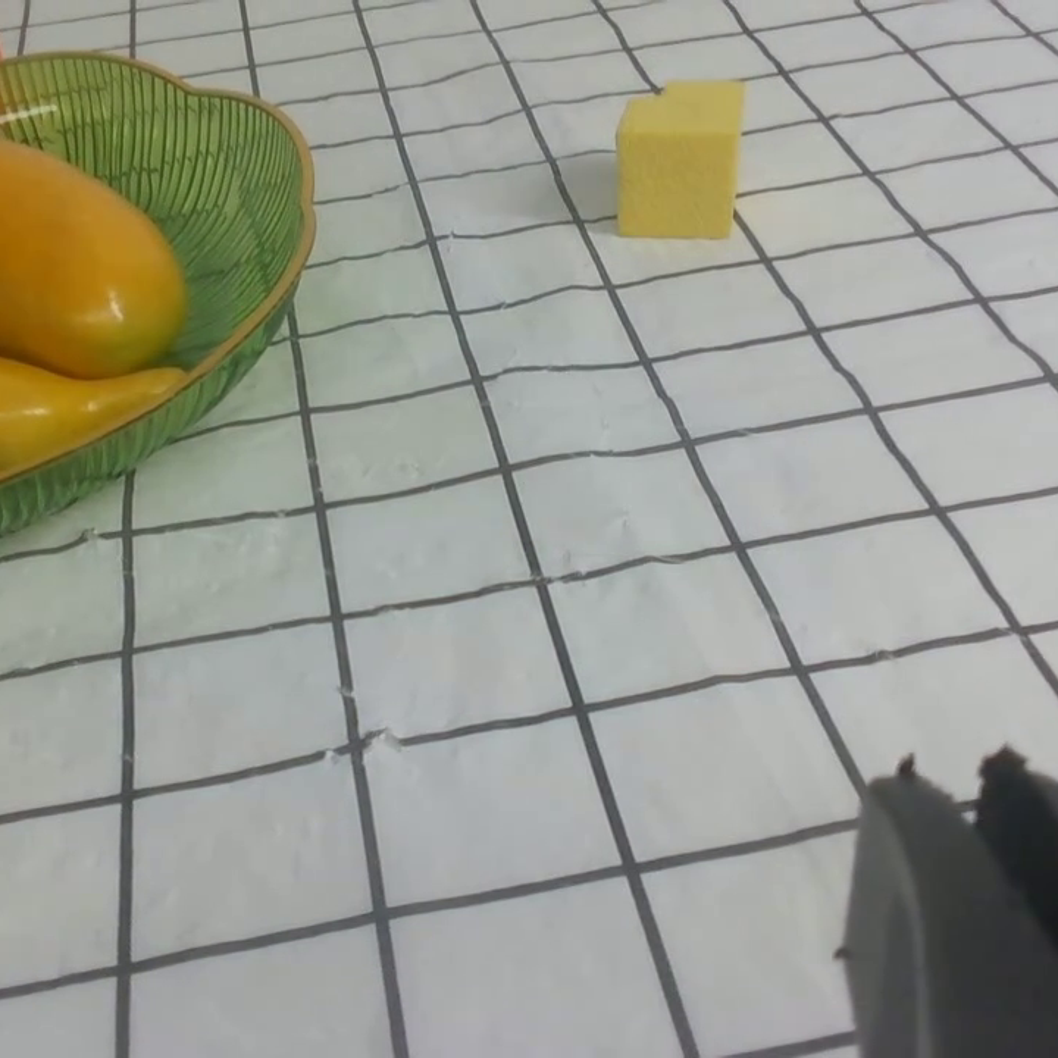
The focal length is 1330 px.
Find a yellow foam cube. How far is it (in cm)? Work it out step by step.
Position in the image: (679, 127)
Opposite edges: (681, 81), (681, 237)
Apparent size = 237 - 81 = 156 px
Real size ≈ 4.8 cm
Depth = focal length · real size / apparent size = 1330 · 4.8 / 156 = 40.9 cm
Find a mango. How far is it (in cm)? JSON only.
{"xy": [6, 259], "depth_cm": 35.2}
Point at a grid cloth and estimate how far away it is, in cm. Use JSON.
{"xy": [346, 761], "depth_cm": 27.6}
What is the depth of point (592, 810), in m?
0.262
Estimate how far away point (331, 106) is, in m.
0.518
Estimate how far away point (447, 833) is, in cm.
26.1
